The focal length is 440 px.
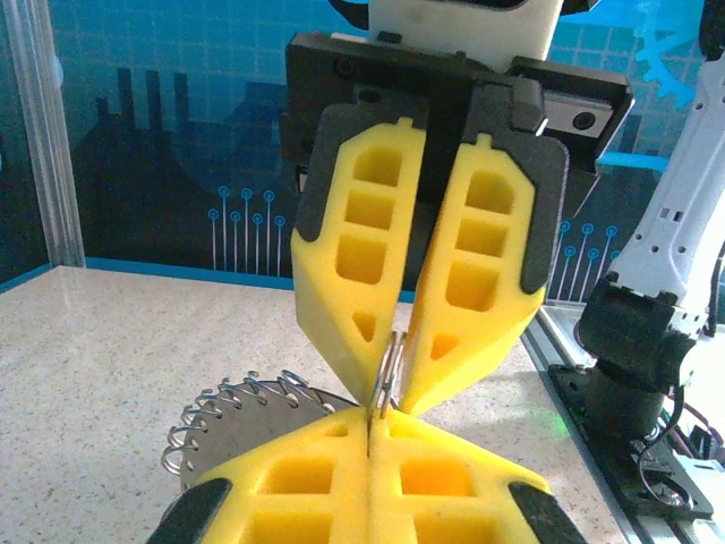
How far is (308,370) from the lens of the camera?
0.48 meters

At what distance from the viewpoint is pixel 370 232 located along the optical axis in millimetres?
98

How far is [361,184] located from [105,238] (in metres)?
0.78

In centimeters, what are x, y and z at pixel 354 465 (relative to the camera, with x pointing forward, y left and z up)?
(6.8, 0.1, -3.0)

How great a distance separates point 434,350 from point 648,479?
1.236ft

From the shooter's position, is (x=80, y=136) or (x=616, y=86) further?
(x=80, y=136)

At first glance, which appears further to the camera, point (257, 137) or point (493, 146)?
point (257, 137)

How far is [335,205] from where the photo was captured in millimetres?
100

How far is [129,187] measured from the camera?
0.71m

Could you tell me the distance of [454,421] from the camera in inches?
16.65

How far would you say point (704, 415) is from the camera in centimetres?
46.8

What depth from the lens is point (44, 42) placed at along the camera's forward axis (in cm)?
62.7

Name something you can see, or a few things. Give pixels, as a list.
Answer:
- keyring (393, 360)

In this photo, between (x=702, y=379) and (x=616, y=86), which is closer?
(x=616, y=86)

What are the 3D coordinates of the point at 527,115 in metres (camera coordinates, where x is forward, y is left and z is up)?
(0.108, -0.041, 0.038)

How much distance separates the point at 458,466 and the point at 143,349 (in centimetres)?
49.9

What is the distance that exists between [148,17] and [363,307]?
70.8 centimetres

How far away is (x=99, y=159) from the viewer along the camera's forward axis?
695mm
